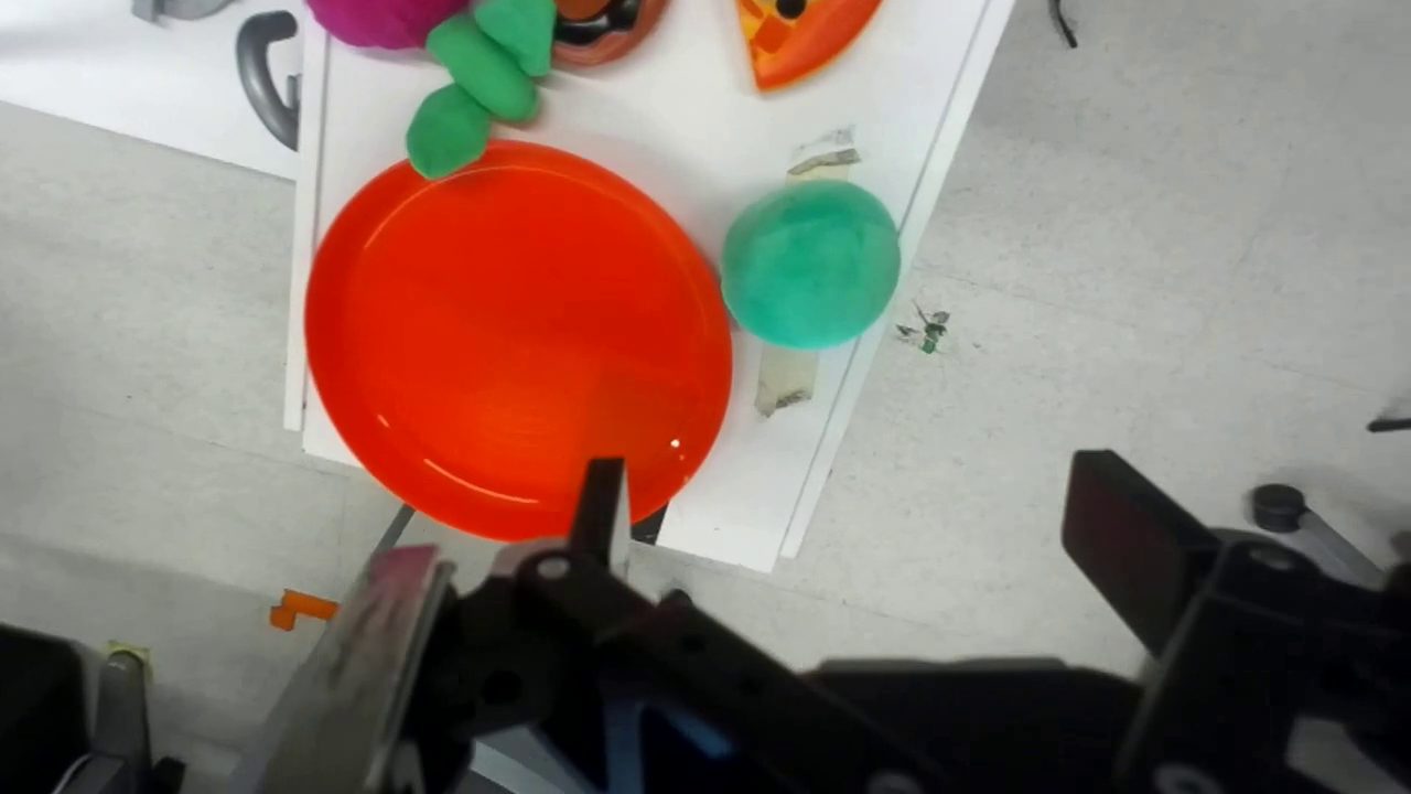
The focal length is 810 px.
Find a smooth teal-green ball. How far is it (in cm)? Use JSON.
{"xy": [810, 260], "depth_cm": 28.3}
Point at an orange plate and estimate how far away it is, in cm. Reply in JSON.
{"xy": [516, 326], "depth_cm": 35.9}
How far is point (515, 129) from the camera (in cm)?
32.9
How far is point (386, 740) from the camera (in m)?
0.08
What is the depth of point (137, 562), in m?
1.56
